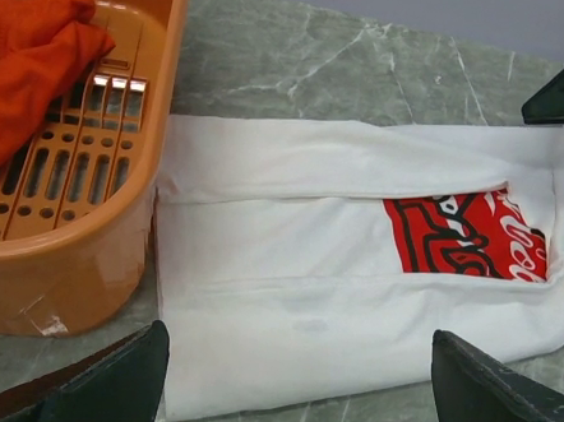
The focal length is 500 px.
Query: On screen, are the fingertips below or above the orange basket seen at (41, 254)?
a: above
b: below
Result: b
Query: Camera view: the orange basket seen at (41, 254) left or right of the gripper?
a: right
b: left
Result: b
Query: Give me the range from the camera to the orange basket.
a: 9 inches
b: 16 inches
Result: a
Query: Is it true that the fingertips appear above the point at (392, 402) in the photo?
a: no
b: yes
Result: b
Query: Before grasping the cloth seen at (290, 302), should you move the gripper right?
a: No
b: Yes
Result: a
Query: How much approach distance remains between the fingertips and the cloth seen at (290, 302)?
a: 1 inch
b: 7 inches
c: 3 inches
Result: b
